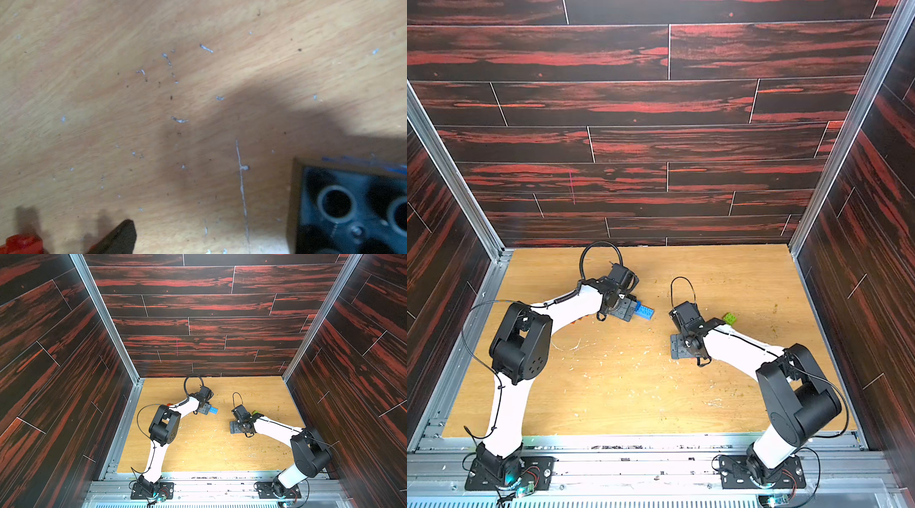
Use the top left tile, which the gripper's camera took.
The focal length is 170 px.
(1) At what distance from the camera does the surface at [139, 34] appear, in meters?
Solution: Roughly 0.132 m.
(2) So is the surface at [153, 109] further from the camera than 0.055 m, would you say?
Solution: Yes.
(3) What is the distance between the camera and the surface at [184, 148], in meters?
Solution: Roughly 0.122 m.
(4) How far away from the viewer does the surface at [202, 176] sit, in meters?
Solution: Roughly 0.118 m.
